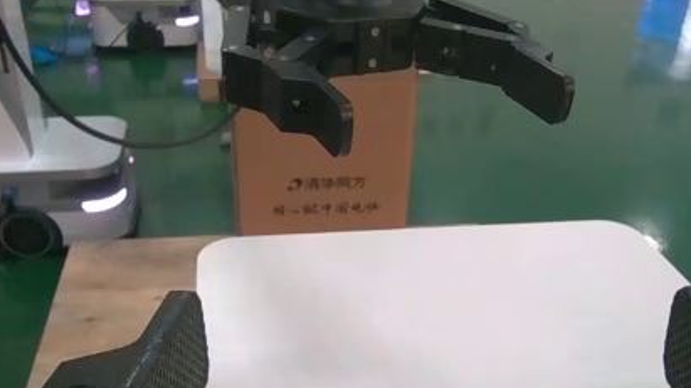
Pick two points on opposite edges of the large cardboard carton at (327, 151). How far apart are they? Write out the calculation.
Physical size ≈ 43.0 cm
Edge pixels: (234, 156), (412, 148)
Apparent size = √((412 − 234)² + (156 − 148)²) = 178 px
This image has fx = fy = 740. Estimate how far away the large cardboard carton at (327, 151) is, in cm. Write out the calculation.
Depth = focal length × physical size / apparent size = 740 × 43.0 / 178 = 178.8 cm
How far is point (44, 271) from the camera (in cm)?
232.3
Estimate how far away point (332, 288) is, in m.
0.875
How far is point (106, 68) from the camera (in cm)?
425.3
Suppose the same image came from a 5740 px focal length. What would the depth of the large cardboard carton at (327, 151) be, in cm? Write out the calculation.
Depth = focal length × physical size / apparent size = 5740 × 43.0 / 178 = 1386.6 cm
